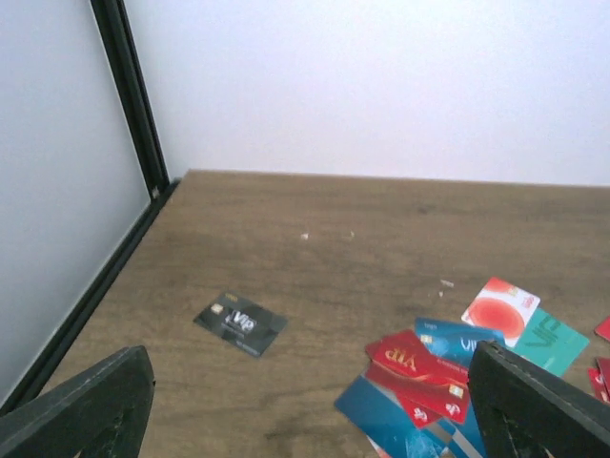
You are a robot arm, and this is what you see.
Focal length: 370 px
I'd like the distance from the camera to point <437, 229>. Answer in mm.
About 504 millimetres.

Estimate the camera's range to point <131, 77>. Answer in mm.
About 519 millimetres.

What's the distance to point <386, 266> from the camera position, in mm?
About 447 millimetres.

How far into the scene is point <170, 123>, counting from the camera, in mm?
About 589 millimetres.

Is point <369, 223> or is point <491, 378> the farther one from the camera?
Point <369, 223>.

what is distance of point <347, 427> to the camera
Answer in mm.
About 298 millimetres.

